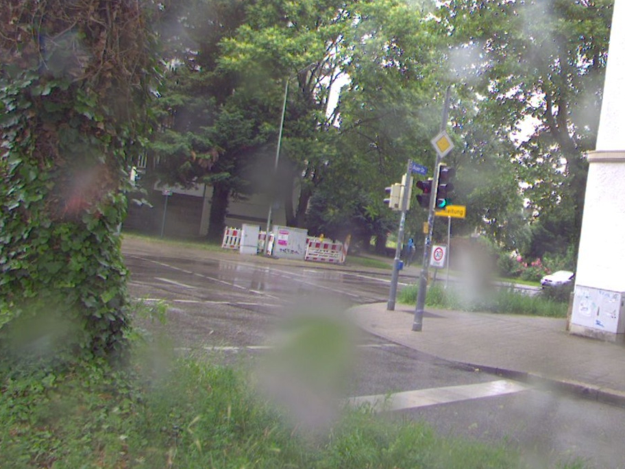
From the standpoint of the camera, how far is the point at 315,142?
35.3m

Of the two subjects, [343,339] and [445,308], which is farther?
[445,308]

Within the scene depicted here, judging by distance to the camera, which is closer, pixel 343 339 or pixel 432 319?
pixel 343 339

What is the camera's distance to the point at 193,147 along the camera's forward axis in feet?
109

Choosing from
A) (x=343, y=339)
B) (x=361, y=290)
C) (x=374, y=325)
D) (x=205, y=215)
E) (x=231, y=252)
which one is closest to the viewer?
(x=343, y=339)

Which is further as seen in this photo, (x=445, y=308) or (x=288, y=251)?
(x=288, y=251)

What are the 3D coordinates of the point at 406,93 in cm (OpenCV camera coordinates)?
(509, -725, 3598)

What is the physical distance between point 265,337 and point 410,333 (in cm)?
351

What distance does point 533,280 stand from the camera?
49.7 metres

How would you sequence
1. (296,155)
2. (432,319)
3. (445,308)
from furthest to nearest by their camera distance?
(296,155)
(445,308)
(432,319)

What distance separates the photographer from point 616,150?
13.7 meters

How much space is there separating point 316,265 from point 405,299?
14.3m

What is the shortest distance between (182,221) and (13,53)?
1898 cm

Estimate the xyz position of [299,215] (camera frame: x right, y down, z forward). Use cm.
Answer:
(-66, -106, 4110)

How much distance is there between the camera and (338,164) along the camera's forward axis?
119 feet

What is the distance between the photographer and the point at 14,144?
3710 cm

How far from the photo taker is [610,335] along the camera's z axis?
42.3 ft

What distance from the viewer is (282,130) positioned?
33.5 metres

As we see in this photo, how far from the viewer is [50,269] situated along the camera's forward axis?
4.49 metres

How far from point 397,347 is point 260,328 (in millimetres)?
2223

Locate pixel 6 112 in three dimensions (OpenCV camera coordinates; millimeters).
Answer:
(-14356, -5638, 35403)

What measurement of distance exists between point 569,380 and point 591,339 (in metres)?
4.96

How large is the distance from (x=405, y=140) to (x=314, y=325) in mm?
23872
